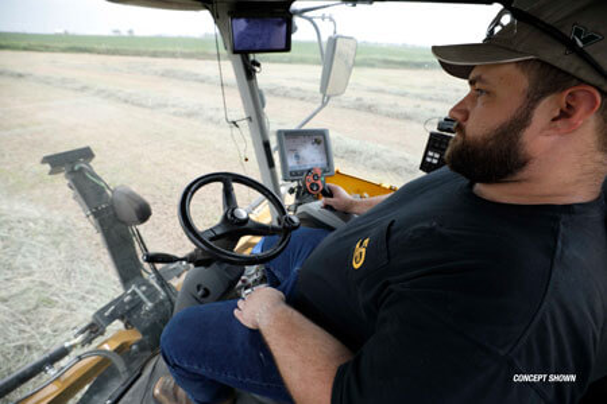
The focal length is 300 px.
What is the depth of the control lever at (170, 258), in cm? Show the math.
Endpoints: (142, 256), (212, 260)
Physical span ≈ 28.6 cm
Apparent span = √((212 - 142)² + (260 - 256)²) = 70 px
Distance from the camera = focal length · physical span / apparent span = 300 · 28.6 / 70 = 122.6 cm
